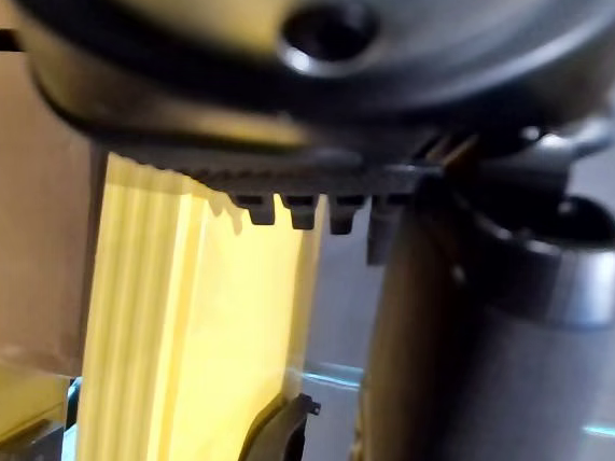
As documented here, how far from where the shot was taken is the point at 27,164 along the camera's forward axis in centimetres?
37.1

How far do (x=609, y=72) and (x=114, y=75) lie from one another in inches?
2.98

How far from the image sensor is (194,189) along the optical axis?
6.32 inches

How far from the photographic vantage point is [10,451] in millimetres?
576

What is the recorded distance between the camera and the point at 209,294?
0.614 feet

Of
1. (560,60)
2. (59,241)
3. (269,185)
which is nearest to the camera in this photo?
(560,60)

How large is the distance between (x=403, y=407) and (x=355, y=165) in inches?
1.86

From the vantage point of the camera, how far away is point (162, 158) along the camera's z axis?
66 millimetres

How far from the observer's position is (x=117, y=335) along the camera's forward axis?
15.7 cm

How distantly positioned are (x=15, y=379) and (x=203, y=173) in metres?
0.811

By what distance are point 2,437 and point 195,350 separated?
724mm

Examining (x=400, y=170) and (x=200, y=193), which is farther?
(x=200, y=193)

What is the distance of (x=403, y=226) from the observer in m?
0.068

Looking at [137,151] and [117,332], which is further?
[117,332]

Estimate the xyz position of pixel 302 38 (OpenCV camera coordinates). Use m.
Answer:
(-0.001, -0.030, 0.053)

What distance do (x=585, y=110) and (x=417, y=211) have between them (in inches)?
1.18

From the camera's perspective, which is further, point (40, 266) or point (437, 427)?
point (40, 266)

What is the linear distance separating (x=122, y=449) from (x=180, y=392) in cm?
3.7

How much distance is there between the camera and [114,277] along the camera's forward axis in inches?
6.17

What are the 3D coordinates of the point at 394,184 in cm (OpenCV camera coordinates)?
(2.0, -1.0, 7.3)

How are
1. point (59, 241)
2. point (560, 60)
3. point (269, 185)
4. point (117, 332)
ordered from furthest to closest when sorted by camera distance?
point (59, 241) > point (117, 332) > point (269, 185) > point (560, 60)

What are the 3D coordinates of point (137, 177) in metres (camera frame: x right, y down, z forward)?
(-0.078, -0.024, 0.156)

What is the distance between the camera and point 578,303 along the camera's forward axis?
4.4cm
